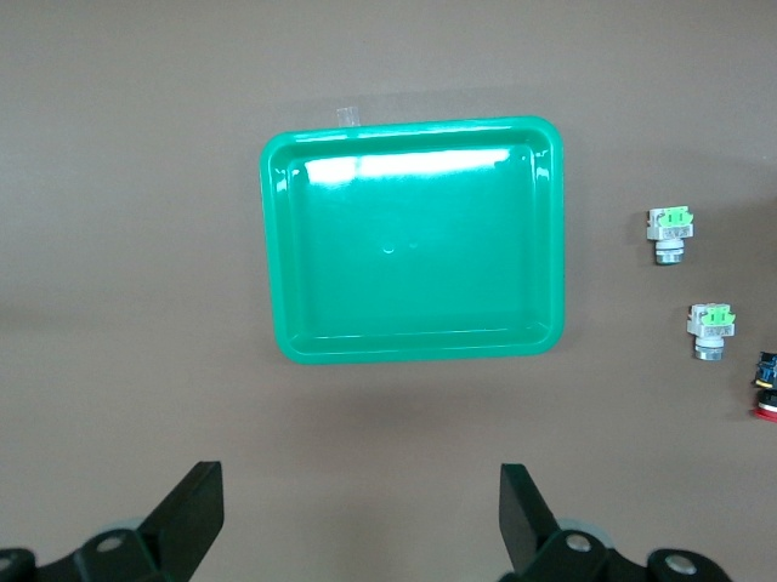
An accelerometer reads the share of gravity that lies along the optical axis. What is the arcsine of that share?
~81°
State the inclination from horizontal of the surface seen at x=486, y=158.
~0°
